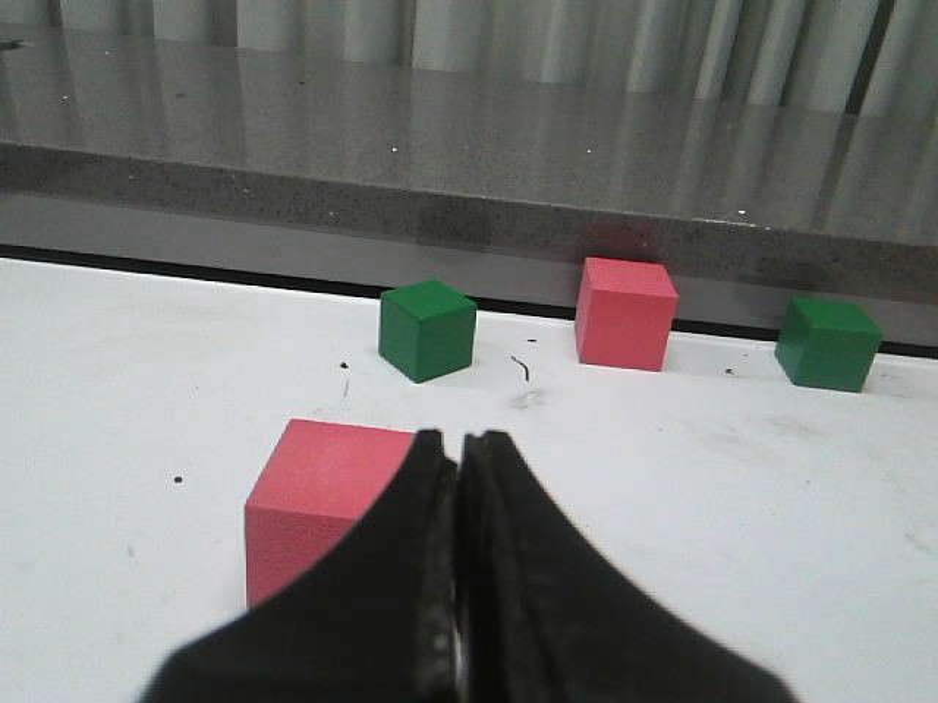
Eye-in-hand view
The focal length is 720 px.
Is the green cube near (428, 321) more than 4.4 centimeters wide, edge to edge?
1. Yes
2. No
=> 1. Yes
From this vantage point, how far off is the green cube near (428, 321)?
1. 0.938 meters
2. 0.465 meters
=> 2. 0.465 meters
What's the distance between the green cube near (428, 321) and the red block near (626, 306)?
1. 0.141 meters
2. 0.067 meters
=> 1. 0.141 meters
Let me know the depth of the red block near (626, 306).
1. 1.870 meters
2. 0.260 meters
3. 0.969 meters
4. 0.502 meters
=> 4. 0.502 meters
